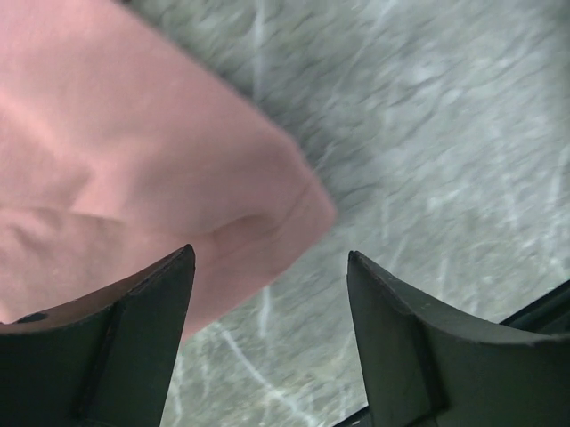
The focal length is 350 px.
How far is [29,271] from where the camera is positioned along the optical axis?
159 mm

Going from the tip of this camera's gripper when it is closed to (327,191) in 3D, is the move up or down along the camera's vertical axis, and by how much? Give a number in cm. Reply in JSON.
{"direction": "up", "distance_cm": 3.1}

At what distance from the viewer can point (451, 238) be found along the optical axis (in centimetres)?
23.2

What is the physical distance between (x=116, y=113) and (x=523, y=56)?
0.745ft

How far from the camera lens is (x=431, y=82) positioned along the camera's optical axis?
192 millimetres

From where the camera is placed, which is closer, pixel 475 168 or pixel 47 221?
pixel 47 221

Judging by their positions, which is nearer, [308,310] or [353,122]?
[353,122]

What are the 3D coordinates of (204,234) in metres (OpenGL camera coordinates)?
(-0.039, -0.009, -0.174)

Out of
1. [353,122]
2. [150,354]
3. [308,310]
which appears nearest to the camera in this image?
[150,354]

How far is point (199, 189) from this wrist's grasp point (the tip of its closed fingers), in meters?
0.046

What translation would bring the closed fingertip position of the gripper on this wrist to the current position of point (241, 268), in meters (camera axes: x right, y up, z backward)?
(-0.016, -0.010, -0.036)

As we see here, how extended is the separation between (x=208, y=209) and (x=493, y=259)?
210 mm

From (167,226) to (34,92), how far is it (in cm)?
7.4

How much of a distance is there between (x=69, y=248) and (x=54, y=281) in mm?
18

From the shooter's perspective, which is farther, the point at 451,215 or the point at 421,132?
the point at 451,215

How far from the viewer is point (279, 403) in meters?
0.231

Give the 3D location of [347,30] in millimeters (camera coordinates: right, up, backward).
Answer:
(31, 91, -170)

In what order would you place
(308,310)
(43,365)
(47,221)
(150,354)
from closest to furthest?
(43,365)
(150,354)
(47,221)
(308,310)

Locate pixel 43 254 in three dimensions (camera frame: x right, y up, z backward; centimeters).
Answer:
(-11.1, -1.8, -15.8)

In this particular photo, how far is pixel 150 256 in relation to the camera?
0.571ft

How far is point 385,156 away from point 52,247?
176 mm

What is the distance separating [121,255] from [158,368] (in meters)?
0.078

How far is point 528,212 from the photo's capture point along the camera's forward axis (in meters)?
0.248

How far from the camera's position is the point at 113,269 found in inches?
6.70

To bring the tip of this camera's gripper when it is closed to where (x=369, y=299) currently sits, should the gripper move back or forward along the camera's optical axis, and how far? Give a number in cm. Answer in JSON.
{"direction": "back", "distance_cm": 3.7}

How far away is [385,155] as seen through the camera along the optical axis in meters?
0.197

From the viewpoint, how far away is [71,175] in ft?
0.493
